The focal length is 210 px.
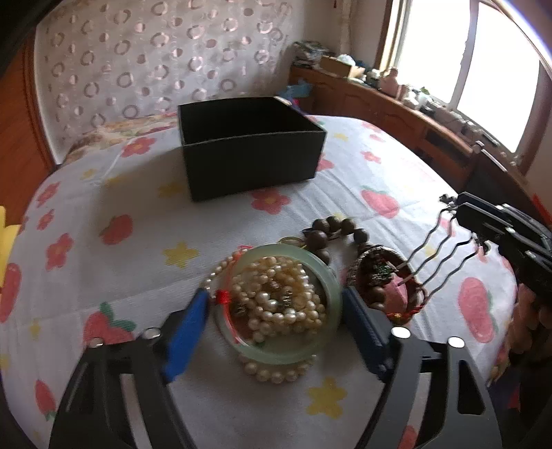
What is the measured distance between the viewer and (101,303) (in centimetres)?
10.7

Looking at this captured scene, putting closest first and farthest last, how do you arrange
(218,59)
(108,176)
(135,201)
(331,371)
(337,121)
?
(331,371) → (135,201) → (108,176) → (337,121) → (218,59)

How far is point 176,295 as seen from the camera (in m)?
0.123

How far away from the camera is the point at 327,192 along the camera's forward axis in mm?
208

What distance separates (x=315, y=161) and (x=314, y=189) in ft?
0.094

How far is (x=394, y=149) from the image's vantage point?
0.327 meters

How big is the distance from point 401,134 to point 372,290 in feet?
4.547

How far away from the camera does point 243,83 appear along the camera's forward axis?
1630mm

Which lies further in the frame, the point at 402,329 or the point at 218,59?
the point at 218,59

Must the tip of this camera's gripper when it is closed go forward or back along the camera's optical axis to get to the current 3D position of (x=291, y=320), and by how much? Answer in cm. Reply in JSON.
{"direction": "back", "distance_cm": 2.5}

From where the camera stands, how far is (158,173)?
0.202m

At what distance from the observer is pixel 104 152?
9.05 inches

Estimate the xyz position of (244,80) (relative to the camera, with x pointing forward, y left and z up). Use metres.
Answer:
(1.609, 0.301, 1.469)

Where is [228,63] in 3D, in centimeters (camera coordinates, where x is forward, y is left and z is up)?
(141.8, 43.1, 155.2)

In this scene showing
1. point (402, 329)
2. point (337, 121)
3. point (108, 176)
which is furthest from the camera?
point (337, 121)

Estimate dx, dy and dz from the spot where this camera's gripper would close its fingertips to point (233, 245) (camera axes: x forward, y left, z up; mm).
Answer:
(24, 31, 27)

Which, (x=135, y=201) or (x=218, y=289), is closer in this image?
(x=218, y=289)

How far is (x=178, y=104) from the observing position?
152.0 cm

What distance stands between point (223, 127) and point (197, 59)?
1.829 metres

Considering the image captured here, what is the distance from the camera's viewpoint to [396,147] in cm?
34.0

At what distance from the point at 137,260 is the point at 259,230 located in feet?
0.326

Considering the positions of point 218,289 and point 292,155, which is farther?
point 292,155

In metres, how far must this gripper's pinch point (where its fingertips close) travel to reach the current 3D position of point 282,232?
0.052

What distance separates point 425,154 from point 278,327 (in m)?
1.369

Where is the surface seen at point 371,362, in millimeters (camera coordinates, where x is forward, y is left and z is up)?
(67, -38, -50)

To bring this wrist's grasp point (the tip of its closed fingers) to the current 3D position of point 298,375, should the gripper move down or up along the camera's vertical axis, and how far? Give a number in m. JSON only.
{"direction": "down", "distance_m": 0.045}

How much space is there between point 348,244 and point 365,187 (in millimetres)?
96
